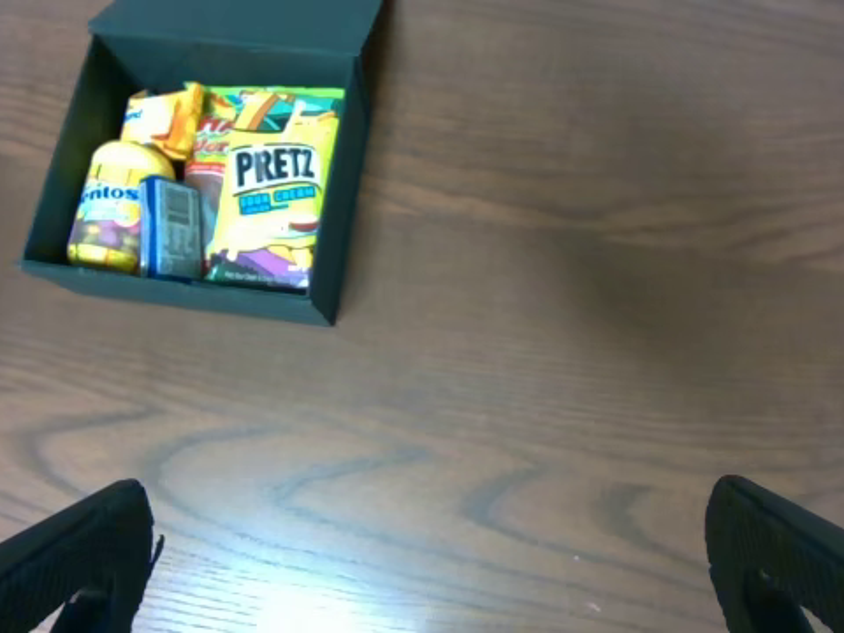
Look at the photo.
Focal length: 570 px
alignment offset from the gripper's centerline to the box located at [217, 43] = Left 5.8 inches; up 3.1 inches
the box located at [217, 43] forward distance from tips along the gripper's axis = 14.6 inches
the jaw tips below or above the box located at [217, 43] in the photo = Below
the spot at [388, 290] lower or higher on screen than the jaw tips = Higher
